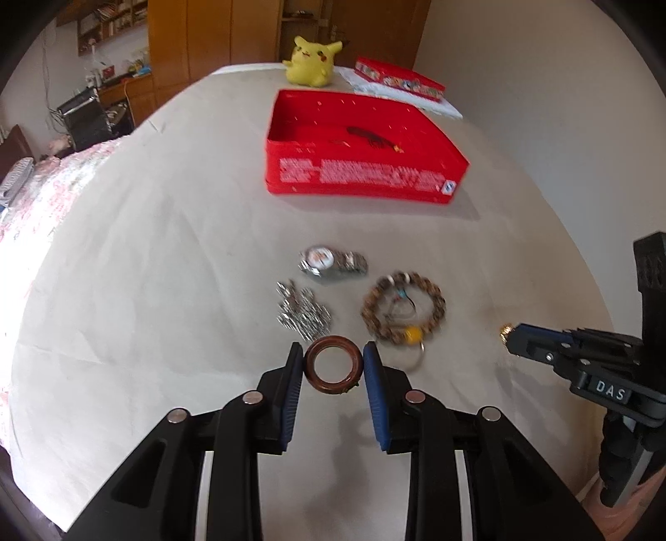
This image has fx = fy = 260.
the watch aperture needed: 2.4cm.
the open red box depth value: 26.8cm.
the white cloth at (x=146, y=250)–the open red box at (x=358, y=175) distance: 24.7cm.
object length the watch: 6.1cm.
